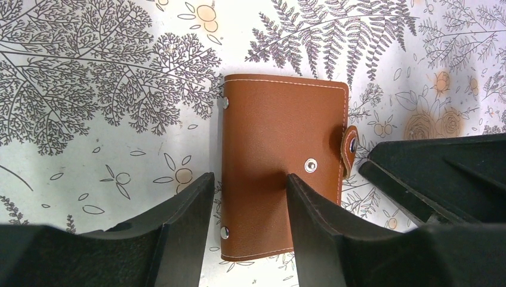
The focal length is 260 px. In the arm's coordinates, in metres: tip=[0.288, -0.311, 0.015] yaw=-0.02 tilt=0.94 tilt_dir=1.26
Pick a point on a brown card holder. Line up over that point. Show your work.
Brown card holder: pixel (285, 113)
Going straight down, the gripper lands at: (250, 178)
Gap right in the image ≈ 0.018 m
Gap up in the image ≈ 0.038 m
Image right, in the arm's axes = (cos(yaw), sin(yaw)) = (cos(-0.02), sin(-0.02)) = (1.000, -0.020)
Image up, in the arm's axes = (-sin(yaw), cos(yaw)) = (0.020, 1.000)
Move = gap right × image right + gap up × image up = 0.018 × (1.000, -0.020) + 0.038 × (0.020, 1.000) = (0.019, 0.038) m
Goal = tip + move = (0.288, -0.311) + (0.019, 0.038) = (0.307, -0.273) m
Distance to move = √(0.019² + 0.038²) = 0.042 m
Lined up already (within 0.02 m)? 0.042 ≥ 0.02, so no
